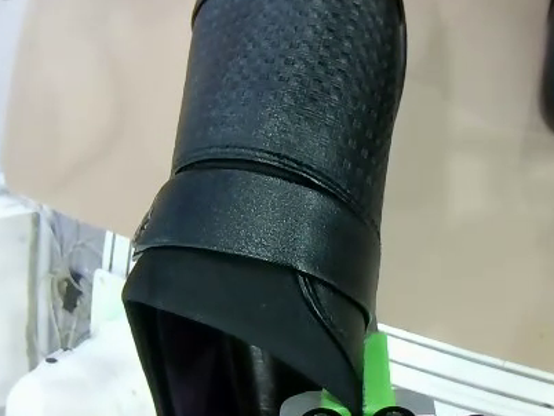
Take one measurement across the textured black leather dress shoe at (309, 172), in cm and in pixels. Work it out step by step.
Actual size ≈ 5.9 cm
Edges: (174, 156), (383, 182)
Size in the image = √((383 − 174)² + (182 − 156)²) = 211 px
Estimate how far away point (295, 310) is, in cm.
11.1
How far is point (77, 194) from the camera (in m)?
0.46
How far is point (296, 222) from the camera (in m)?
0.12
